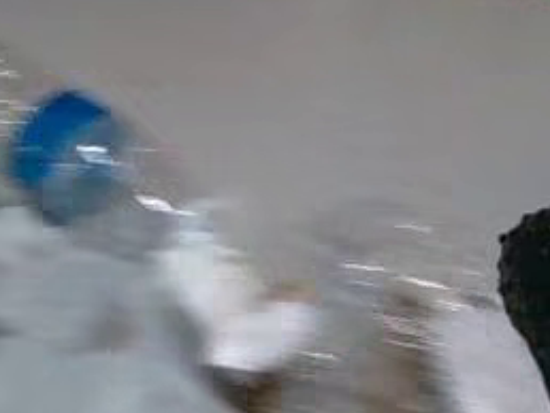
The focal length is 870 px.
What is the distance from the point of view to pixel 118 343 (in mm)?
251

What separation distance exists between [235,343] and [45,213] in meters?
0.109

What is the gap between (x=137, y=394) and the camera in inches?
9.38

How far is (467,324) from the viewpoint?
213mm

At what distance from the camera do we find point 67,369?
9.52 inches

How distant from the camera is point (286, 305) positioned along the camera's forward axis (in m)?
0.243

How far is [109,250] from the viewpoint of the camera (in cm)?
29.3

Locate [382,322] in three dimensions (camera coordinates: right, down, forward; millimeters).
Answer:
(28, 31, 234)

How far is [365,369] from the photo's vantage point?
0.726 feet

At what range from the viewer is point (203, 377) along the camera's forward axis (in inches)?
9.60

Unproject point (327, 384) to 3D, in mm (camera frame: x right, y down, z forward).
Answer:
(13, 46, 229)

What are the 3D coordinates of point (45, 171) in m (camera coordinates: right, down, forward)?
(-0.086, -0.013, 0.311)

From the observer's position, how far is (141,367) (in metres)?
0.246

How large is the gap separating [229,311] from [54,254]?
0.074 meters
